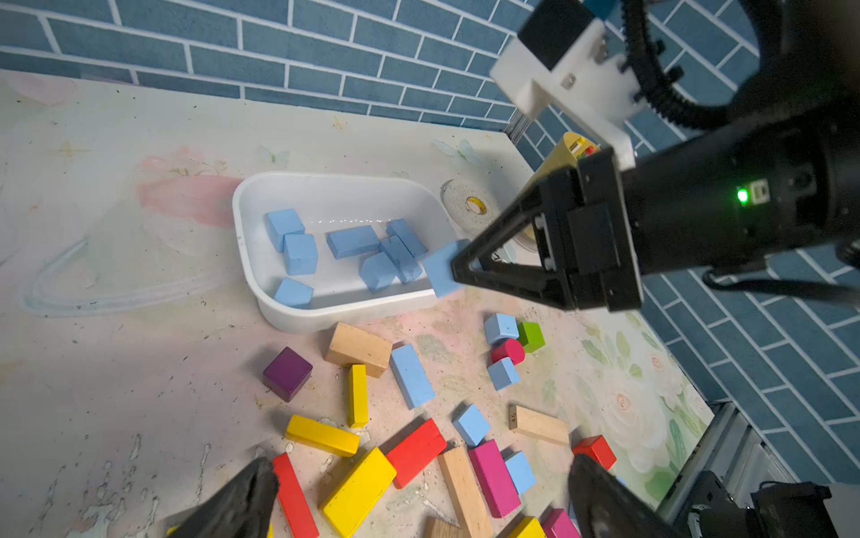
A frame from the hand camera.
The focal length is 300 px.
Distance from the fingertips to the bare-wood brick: 0.209 m.
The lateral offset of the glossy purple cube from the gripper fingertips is 0.113 m to the left.
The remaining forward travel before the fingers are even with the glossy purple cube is 0.137 m.
